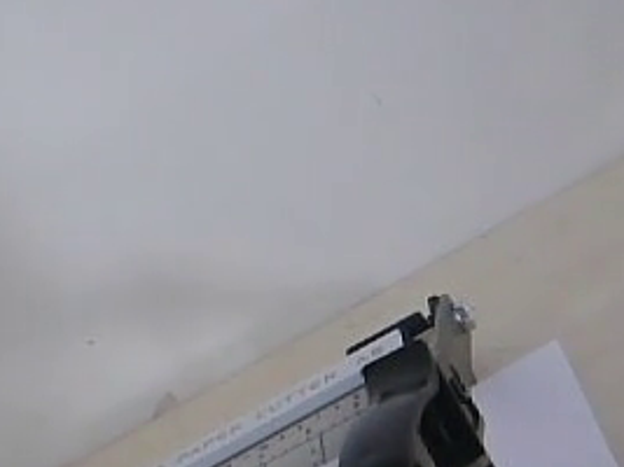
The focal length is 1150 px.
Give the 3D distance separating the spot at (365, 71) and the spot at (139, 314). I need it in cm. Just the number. 19.4
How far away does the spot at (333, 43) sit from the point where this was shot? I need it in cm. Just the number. 62.2
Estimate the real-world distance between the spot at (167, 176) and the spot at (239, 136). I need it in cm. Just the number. 4.7
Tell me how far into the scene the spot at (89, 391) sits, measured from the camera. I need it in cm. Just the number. 69.8
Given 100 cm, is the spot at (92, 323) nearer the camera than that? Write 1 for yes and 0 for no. 1
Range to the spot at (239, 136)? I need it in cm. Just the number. 63.9
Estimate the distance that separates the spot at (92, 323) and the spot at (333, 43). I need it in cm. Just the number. 21.7
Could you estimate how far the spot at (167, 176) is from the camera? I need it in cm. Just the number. 64.5
